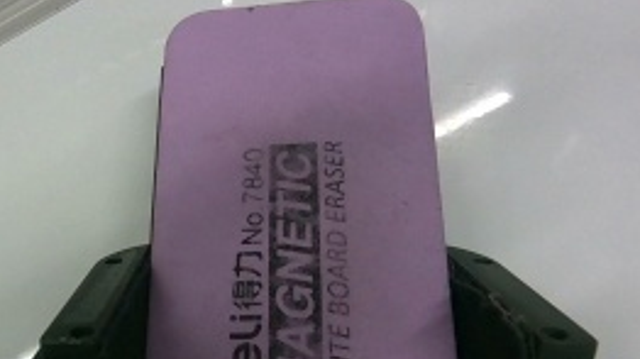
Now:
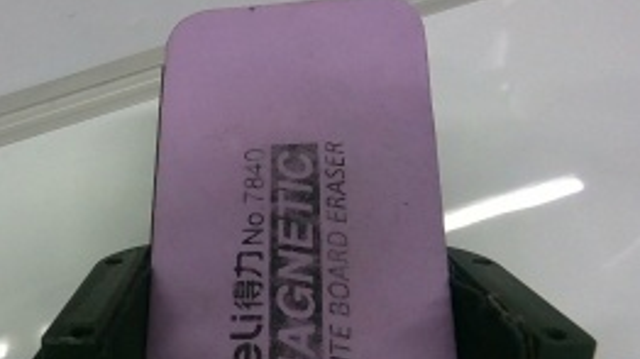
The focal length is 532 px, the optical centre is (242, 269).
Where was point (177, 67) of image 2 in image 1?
moved
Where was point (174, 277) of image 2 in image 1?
moved
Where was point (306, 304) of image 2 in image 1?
moved
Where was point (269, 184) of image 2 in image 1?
moved
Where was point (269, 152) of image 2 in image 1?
moved
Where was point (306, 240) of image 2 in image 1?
moved
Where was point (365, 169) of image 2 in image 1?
moved
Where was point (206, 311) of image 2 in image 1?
moved
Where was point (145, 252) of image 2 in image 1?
on the gripper
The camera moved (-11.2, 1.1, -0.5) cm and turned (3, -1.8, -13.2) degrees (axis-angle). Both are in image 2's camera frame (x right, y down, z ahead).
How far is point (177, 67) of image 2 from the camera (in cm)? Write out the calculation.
Same point in image 1: it moved, so can't triangulate
Estimated depth ~ 9.4 cm
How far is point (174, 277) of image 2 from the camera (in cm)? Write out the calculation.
Same point in image 1: it moved, so can't triangulate
Estimated depth ~ 8.4 cm
